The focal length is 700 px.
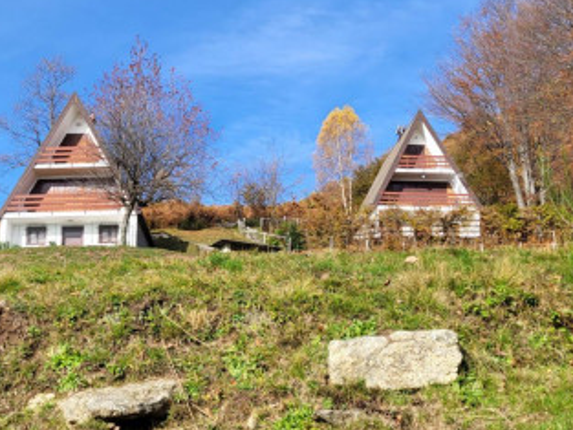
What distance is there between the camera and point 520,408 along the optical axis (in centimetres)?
853

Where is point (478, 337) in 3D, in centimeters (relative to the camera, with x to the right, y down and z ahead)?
(271, 175, 1031)

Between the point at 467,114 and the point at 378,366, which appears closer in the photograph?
the point at 378,366

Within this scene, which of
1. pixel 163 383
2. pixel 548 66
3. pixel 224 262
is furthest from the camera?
pixel 548 66

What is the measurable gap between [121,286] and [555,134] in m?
30.1

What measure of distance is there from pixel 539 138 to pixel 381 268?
87.0ft

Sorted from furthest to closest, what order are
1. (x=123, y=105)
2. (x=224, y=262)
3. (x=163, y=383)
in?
(x=123, y=105)
(x=224, y=262)
(x=163, y=383)

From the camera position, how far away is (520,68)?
3826 cm

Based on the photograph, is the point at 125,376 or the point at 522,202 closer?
the point at 125,376

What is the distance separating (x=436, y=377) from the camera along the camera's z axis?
9.13 m

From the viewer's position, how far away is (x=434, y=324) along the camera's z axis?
10.5m

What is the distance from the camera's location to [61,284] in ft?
38.4

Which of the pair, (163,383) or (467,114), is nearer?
(163,383)

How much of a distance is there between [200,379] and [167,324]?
1385 mm

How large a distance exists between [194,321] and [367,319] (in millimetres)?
2553

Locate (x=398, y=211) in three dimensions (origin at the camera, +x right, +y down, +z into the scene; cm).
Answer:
(332, -11, 2167)

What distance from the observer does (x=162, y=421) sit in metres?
8.57

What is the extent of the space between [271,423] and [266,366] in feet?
4.03

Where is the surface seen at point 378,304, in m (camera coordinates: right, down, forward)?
(1.38, 1.38, 10.95)

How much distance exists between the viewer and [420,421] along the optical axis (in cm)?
833

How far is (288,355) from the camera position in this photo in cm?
971

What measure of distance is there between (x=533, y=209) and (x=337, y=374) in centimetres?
1352

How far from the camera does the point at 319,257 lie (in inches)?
609
